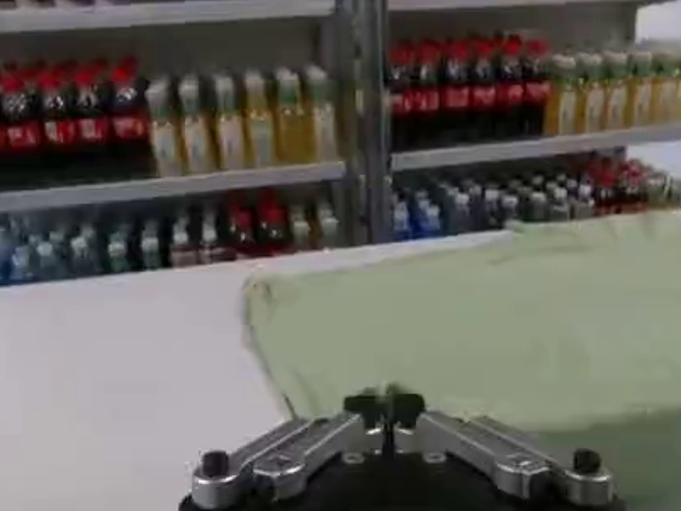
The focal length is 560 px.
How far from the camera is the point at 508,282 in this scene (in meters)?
0.54

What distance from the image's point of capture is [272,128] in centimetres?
129.5

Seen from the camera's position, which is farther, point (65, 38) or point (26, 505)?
point (65, 38)

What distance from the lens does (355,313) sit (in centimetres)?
50.5

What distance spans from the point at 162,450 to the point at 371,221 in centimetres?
103.9

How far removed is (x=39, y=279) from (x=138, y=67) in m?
0.58

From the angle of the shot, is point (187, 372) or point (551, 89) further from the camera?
point (551, 89)

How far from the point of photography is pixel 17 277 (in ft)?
4.17

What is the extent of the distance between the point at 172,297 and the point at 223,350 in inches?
4.83

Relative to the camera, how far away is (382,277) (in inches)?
22.31

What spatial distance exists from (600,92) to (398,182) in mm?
569

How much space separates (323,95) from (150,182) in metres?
0.43

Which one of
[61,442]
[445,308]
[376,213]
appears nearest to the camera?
[61,442]

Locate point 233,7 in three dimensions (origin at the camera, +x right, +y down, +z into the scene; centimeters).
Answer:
(-22.1, -51.4, 117.3)

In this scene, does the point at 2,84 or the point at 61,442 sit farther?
the point at 2,84

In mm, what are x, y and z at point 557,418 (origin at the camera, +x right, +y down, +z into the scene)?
(136, 102, 344)

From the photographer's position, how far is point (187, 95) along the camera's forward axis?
48.71 inches

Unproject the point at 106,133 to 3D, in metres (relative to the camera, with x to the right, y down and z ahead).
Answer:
(-0.506, -0.264, 1.222)

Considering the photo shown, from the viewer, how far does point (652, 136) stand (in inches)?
57.57

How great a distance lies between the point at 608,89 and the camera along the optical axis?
1.42 meters

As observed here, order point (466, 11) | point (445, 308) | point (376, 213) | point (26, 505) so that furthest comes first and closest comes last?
point (466, 11), point (376, 213), point (445, 308), point (26, 505)

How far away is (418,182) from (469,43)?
1.277 feet

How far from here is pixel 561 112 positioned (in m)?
1.41
